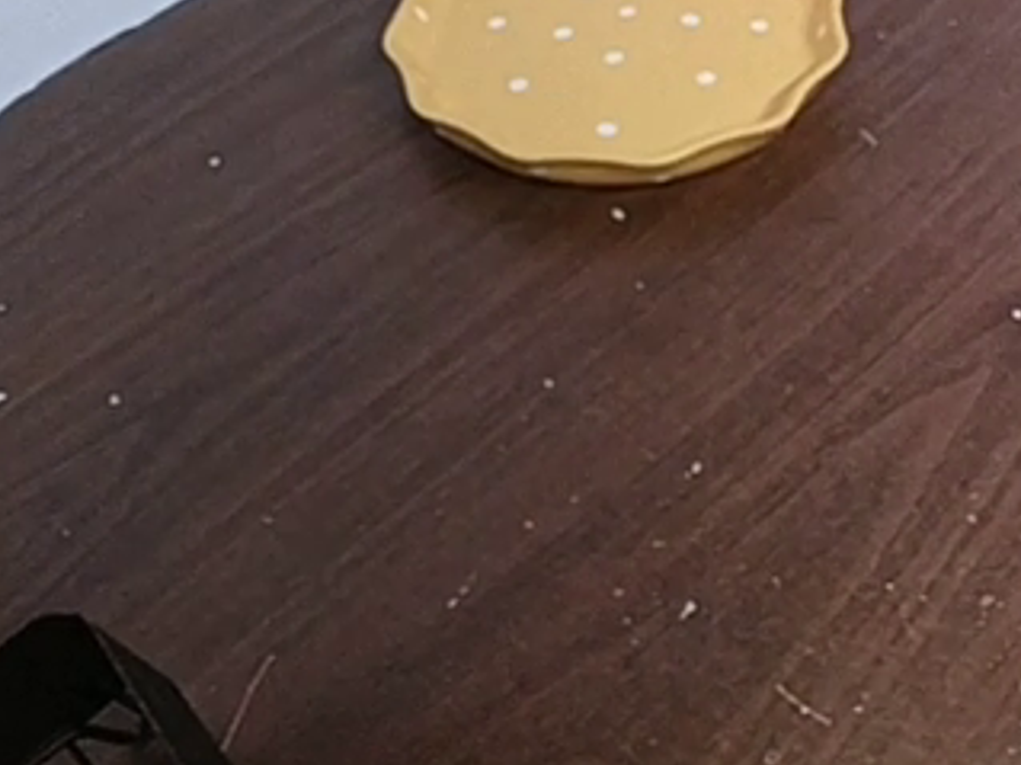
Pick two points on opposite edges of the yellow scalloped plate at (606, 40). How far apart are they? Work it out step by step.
Actual size: about 19.5 cm
Edges: (385, 40), (846, 40)
Size in the image = 846 - 385 = 461 px
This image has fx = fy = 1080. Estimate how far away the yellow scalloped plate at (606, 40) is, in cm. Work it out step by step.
Depth = focal length * actual size / size in the image = 1080 * 19.5 / 461 = 45.7 cm
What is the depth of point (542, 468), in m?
0.338
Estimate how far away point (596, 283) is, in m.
0.384
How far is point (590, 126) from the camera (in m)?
0.420
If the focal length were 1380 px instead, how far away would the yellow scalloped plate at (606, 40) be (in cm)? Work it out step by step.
Depth = focal length * actual size / size in the image = 1380 * 19.5 / 461 = 58.4 cm
